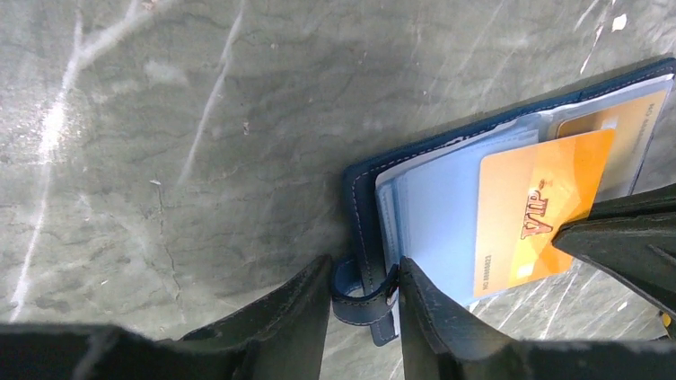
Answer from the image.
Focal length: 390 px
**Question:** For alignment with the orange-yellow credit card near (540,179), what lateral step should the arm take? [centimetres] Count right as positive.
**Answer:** 7.2

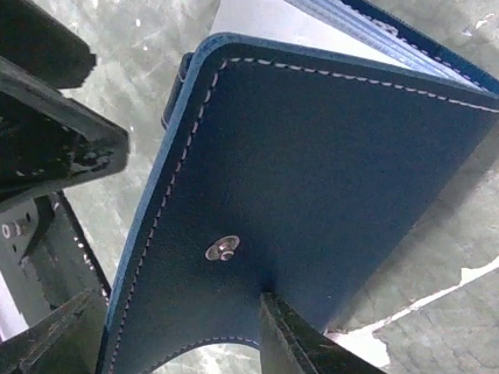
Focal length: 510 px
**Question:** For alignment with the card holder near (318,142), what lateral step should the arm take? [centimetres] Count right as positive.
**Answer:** 2.9

